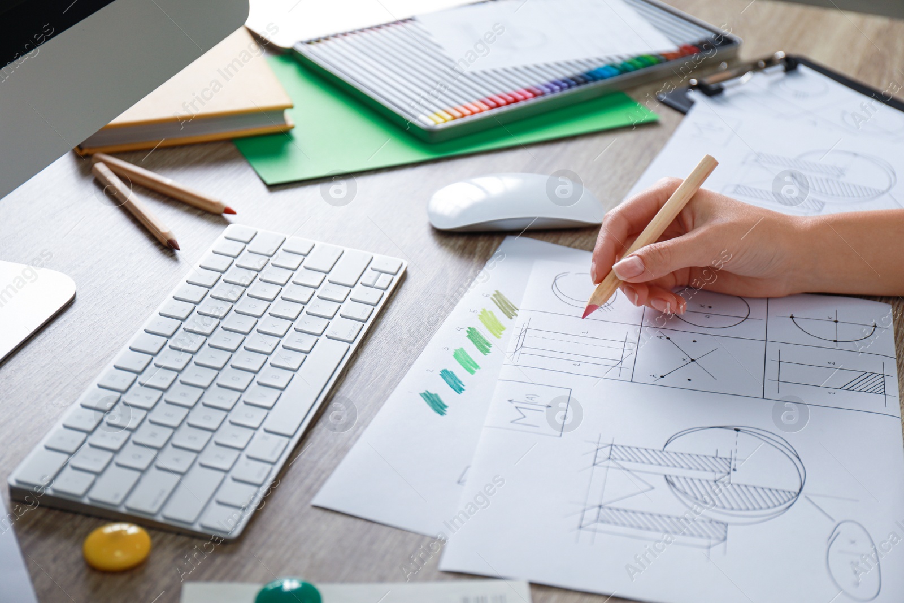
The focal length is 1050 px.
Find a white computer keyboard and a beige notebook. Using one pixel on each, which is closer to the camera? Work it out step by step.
White computer keyboard: pixel (214, 387), depth ≈ 56.1 cm
Beige notebook: pixel (203, 103), depth ≈ 75.4 cm
Compare the depths: 56.1 < 75.4
Closer: white computer keyboard
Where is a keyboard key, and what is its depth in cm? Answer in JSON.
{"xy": [305, 388], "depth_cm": 56.6}
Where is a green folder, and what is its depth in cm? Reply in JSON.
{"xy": [386, 142], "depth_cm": 76.6}
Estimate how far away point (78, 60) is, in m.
0.58
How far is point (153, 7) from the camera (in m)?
0.61
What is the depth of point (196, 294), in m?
0.61
